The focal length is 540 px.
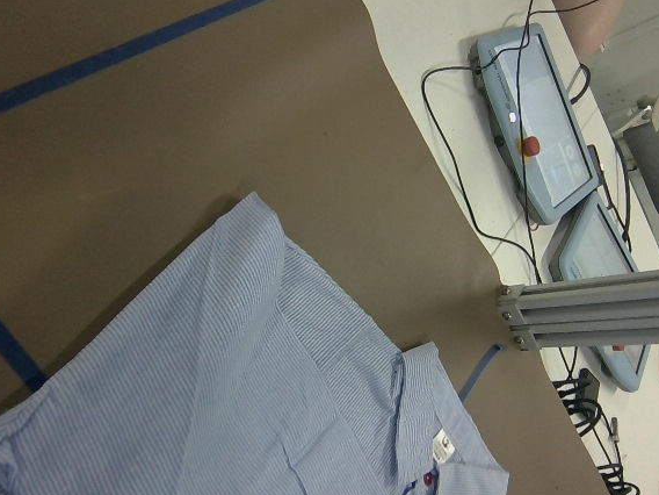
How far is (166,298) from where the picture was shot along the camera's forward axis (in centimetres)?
34.4

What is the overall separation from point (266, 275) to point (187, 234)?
61 mm

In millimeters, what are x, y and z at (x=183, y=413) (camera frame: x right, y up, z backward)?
(-93, -105, -340)

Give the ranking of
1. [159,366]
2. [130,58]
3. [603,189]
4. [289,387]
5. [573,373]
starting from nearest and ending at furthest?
[159,366], [130,58], [289,387], [573,373], [603,189]

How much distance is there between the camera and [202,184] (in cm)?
38.0

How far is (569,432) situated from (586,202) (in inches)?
17.99

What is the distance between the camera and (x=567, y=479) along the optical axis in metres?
0.61

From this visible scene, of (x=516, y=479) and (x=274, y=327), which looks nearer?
(x=274, y=327)

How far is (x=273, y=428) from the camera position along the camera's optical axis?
37.9cm

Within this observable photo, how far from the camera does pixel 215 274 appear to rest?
0.35m

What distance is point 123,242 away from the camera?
337mm

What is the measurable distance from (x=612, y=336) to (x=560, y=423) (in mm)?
165

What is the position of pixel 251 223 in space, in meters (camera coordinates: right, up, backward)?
(-0.053, 0.016, -0.368)

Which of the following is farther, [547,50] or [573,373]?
[547,50]

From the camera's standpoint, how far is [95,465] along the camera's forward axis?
0.979 ft

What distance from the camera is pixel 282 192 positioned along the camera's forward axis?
42.4 cm

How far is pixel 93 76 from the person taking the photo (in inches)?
13.51

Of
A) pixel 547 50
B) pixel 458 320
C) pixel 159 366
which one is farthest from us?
pixel 547 50

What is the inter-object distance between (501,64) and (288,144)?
1.722 feet

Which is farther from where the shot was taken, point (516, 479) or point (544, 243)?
point (544, 243)

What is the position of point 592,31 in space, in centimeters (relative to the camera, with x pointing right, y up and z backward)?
(55.8, 45.7, -116.2)

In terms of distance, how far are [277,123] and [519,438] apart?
16.05 inches

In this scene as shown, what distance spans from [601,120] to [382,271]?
85.1 cm
